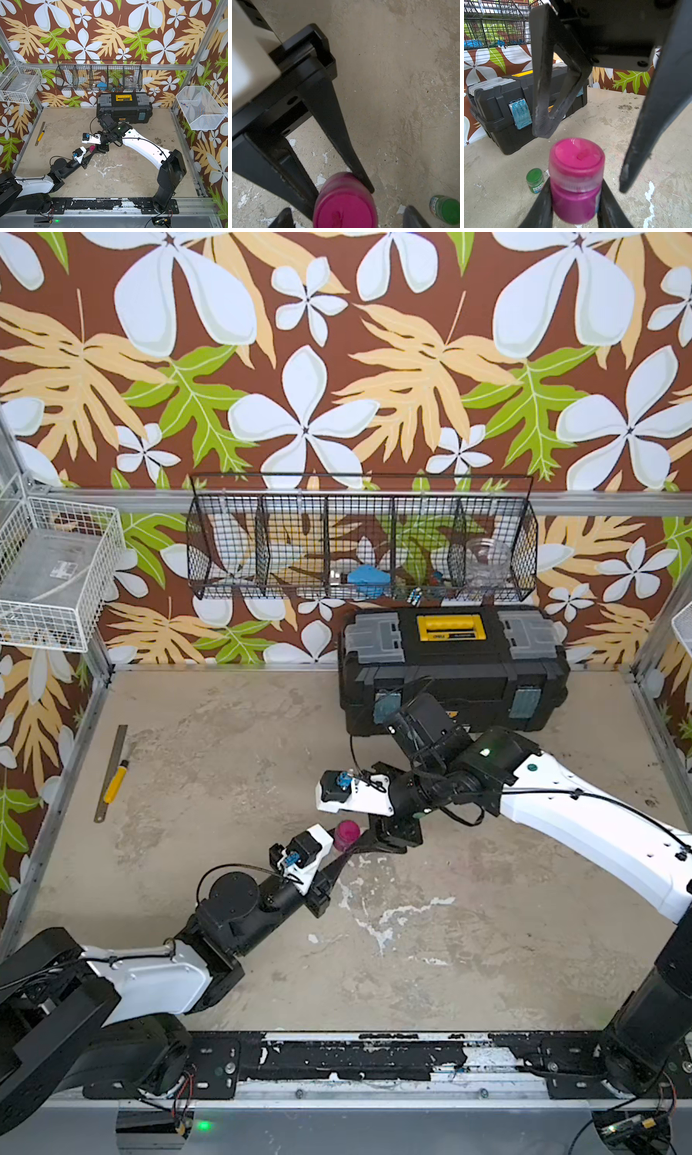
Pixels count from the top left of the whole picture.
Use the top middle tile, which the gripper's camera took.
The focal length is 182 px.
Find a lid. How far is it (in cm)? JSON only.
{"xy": [345, 222], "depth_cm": 9.0}
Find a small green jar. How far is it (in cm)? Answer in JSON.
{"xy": [447, 209], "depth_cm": 25.6}
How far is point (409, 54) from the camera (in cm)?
35.9
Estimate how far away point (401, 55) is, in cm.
35.7
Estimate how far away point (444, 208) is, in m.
0.257
